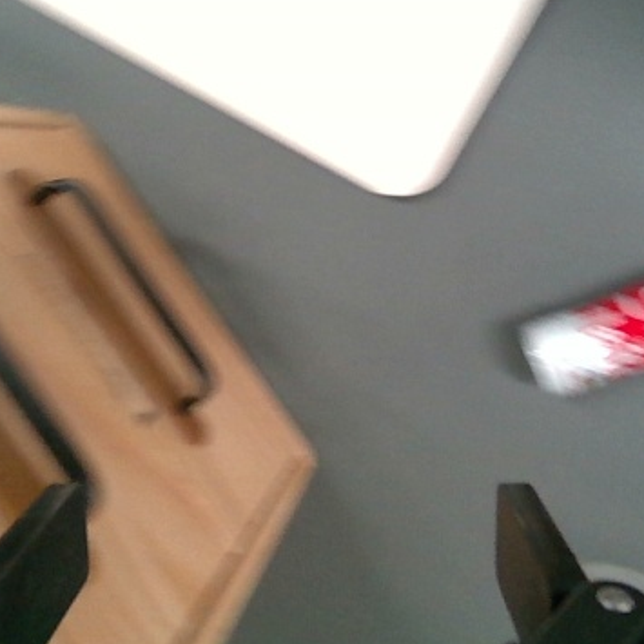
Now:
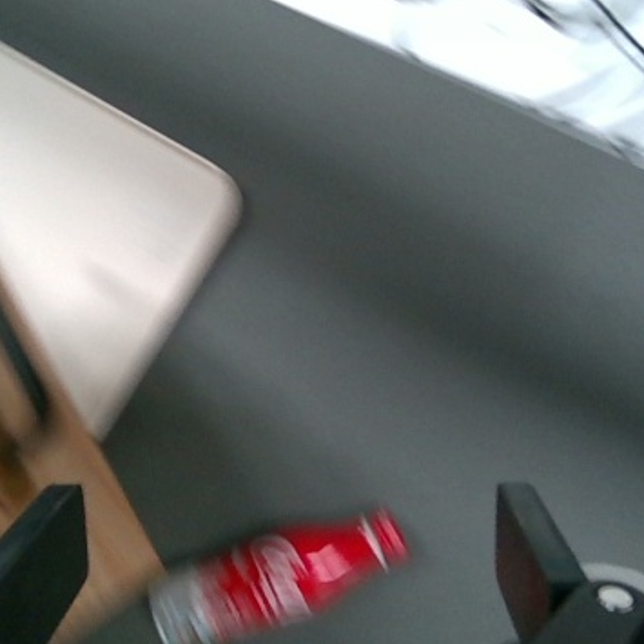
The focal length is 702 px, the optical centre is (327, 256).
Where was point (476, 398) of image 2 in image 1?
out of view
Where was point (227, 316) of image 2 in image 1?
[591, 35]
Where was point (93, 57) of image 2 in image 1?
out of view
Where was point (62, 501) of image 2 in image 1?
on the gripper
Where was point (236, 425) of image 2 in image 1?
[603, 162]
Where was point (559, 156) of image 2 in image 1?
out of view
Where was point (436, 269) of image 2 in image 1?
out of view
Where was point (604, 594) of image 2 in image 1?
on the gripper
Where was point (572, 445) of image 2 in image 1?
out of view
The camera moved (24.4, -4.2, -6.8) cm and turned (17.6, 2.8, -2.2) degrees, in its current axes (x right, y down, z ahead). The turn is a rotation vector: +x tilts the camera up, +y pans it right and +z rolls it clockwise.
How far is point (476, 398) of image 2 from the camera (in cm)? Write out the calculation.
Same point in image 1: out of view, so can't triangulate
Depth ≈ 54.4 cm
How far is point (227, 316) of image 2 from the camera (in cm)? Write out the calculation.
Same point in image 1: (591, 35)
Lens distortion: small
With the camera's turn undone = (591, 35) rotated by (-17.6, -2.8, 2.2) degrees = (546, 268)
Disparity in x = 546 − 227 = 319 px
Pixels from centre = 546 − 327 = 219 px
Depth = (focal length × move right − pixels from centre × move ahead) / disparity = (702 × 24.4 − 219 × (-6.8)) / 319 = (17128.8 − (-1489.2)) / 319 = 18618 / 319 = 58.4 cm
